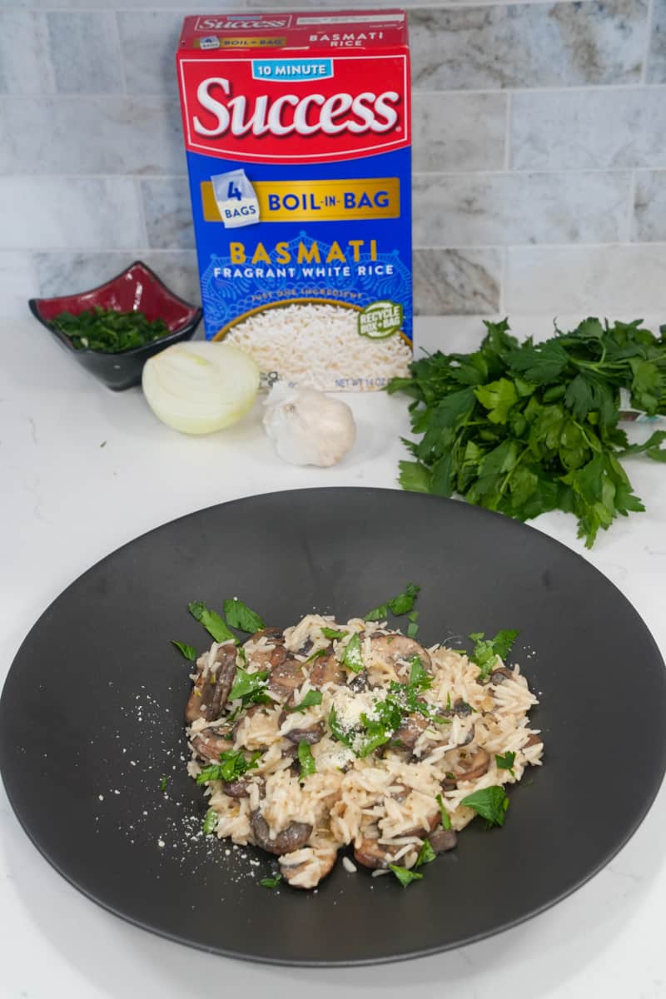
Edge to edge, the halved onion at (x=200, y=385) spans 61 millimeters.
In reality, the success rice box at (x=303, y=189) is 115 millimeters wide.
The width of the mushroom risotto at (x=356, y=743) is 139 millimeters.
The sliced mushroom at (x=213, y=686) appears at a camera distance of 653 millimeters.
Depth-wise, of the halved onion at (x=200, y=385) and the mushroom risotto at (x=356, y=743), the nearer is the mushroom risotto.
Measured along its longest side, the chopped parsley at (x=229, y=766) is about 27 millimeters.
